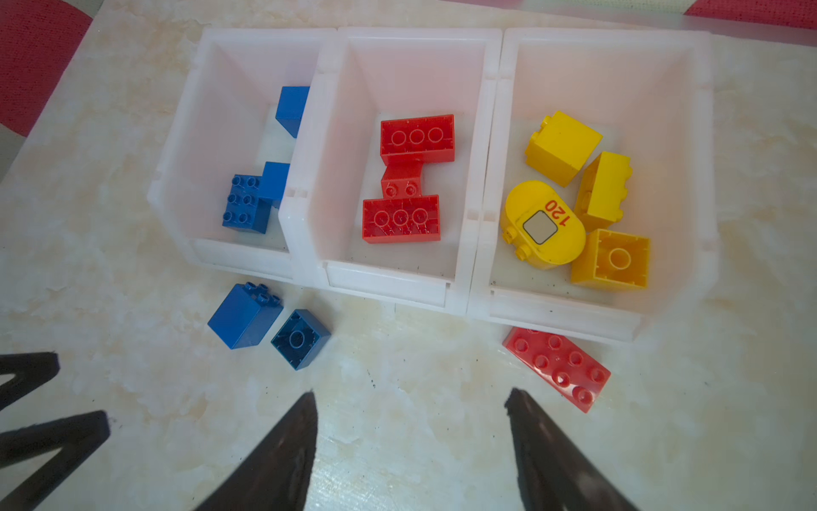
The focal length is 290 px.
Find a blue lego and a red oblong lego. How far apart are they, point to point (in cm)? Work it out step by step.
Blue lego: pixel (302, 336), depth ≈ 23.1 cm
Red oblong lego: pixel (418, 139), depth ≈ 25.2 cm
Offset in the image plane ≈ 18.2 cm
Depth offset = 25.2 - 23.1 = 2.1 cm
Distance = √(offset in the image plane² + depth offset²) = √(18.2² + 2.1²) = 18.3 cm
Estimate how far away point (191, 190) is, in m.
0.232
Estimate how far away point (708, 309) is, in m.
0.211
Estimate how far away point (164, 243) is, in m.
0.294
